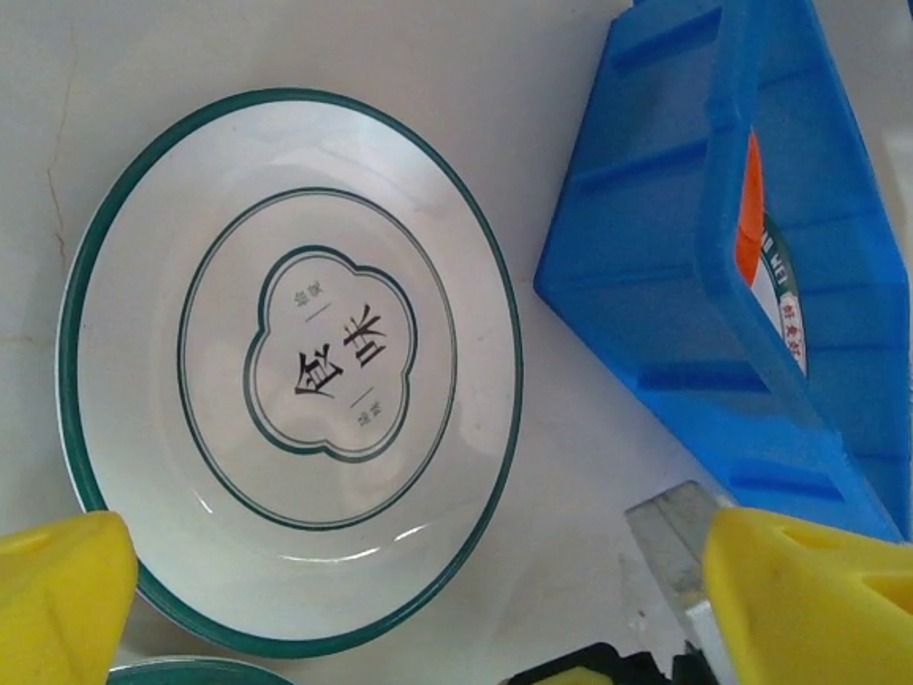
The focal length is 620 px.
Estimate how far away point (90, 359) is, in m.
0.151
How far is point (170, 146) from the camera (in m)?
0.167
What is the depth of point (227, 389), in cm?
18.6
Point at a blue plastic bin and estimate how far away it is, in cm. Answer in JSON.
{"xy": [717, 57], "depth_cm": 27.9}
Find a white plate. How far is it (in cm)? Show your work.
Pixel: (291, 359)
Edges: (289, 89), (289, 655)
Size in pixels = 655 - 89 = 566 px
True size: about 17.1 cm
Distance from the camera = focal length * true size / size in pixels = 620 * 17.1 / 566 = 18.7 cm
